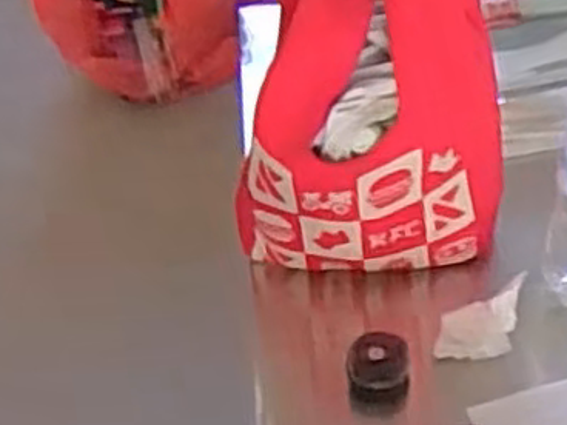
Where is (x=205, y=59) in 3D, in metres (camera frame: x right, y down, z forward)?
(-0.142, -0.281, 1.928)

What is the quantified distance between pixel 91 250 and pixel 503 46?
79.2 centimetres

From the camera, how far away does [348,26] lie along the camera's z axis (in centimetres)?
79.1

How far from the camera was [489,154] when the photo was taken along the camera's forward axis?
821 millimetres

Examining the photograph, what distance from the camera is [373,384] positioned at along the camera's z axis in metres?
0.78

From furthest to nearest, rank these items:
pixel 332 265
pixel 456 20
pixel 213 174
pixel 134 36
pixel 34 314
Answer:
pixel 134 36 → pixel 213 174 → pixel 34 314 → pixel 332 265 → pixel 456 20

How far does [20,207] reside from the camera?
70.23 inches

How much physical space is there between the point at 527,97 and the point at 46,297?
2.763ft

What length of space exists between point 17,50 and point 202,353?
0.90 meters

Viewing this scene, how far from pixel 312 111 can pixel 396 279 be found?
0.666 feet

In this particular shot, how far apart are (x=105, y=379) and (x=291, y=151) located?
744mm

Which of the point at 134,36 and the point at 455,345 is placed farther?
the point at 134,36

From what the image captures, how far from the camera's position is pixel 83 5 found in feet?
6.75

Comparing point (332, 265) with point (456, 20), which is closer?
point (456, 20)

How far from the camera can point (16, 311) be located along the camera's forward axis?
1.54 metres

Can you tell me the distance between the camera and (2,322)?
1.53 m

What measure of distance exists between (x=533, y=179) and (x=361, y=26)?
0.903ft

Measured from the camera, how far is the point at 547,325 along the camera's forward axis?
2.730ft

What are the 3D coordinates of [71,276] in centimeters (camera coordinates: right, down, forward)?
(-32.4, 9.8, 159.5)

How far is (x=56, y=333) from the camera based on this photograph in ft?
4.89

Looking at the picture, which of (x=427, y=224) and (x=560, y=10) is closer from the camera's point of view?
(x=427, y=224)

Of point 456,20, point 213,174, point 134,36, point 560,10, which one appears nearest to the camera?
point 456,20

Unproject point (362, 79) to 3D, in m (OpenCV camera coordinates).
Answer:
(0.058, -0.097, 0.763)
